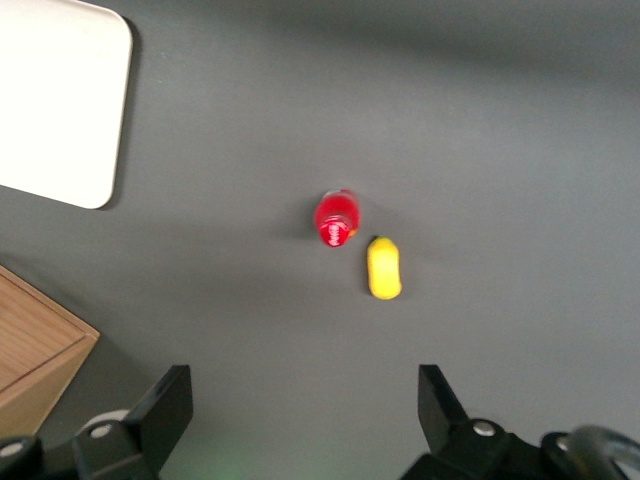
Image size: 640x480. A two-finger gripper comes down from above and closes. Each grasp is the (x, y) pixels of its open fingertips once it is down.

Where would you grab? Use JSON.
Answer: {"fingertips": [[360, 267], [404, 263]]}

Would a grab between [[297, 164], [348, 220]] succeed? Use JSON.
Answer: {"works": false, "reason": "finger_hits_object"}

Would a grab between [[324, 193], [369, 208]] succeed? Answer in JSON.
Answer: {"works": false, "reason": "slips"}

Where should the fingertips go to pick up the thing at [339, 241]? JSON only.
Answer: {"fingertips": [[310, 216], [360, 223]]}

